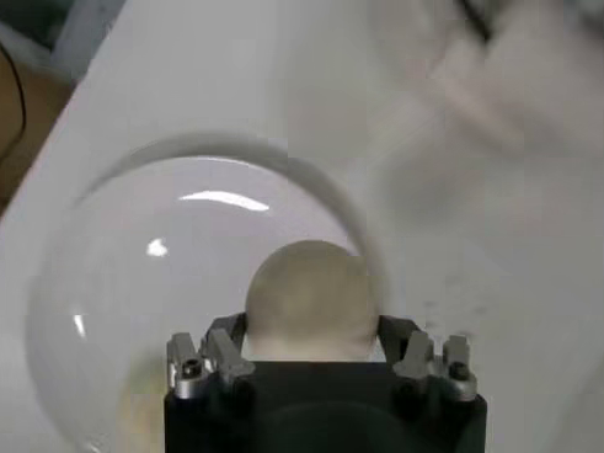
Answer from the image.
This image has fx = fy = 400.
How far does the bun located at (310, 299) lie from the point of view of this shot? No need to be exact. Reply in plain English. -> From the lens, the bun located at (310, 299) is about 8 in away.
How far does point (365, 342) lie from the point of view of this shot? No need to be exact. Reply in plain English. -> From the lens, point (365, 342) is about 8 in away.
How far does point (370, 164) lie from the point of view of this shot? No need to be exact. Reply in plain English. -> From the lens, point (370, 164) is about 16 in away.
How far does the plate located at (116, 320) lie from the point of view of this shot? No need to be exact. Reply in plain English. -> From the lens, the plate located at (116, 320) is about 15 in away.
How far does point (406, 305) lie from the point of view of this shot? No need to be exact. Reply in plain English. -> From the lens, point (406, 305) is about 16 in away.
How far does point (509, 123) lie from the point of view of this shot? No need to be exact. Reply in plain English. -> From the lens, point (509, 123) is about 11 in away.
